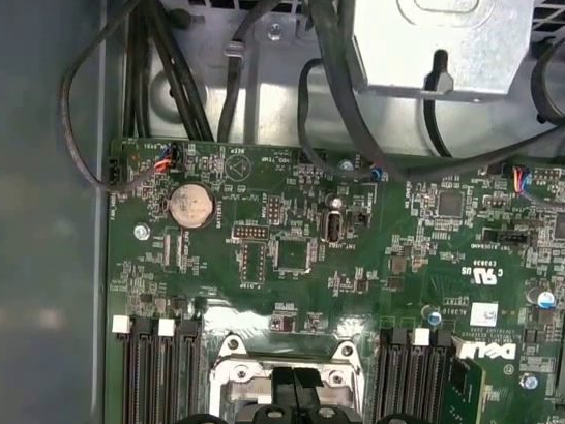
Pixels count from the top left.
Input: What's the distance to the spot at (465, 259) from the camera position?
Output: 20.3 cm.
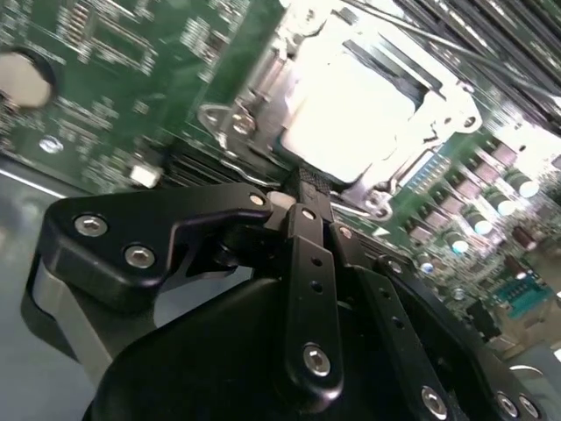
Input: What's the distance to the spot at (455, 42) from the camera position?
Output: 13.0 cm.
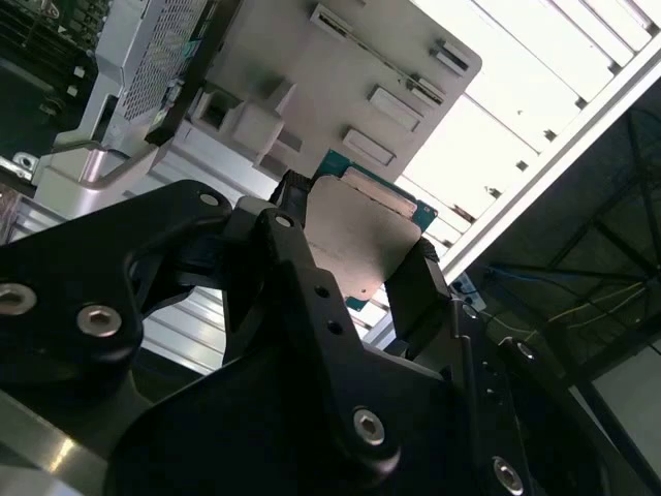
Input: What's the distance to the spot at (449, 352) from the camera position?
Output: 10.2 cm.
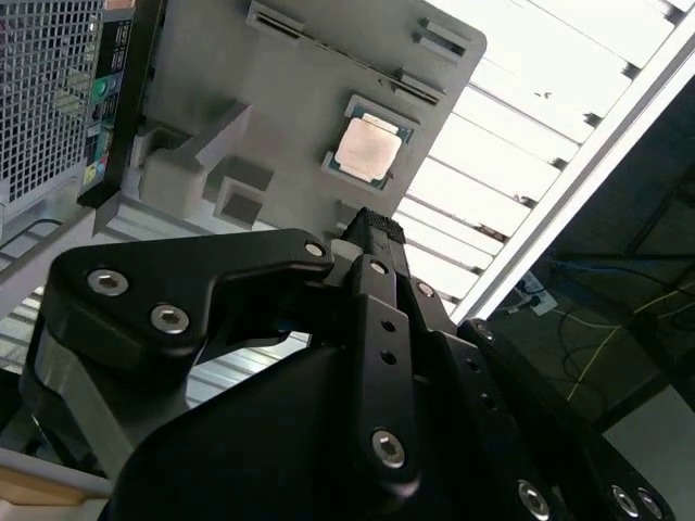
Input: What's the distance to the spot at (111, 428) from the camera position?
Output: 6.5 cm.
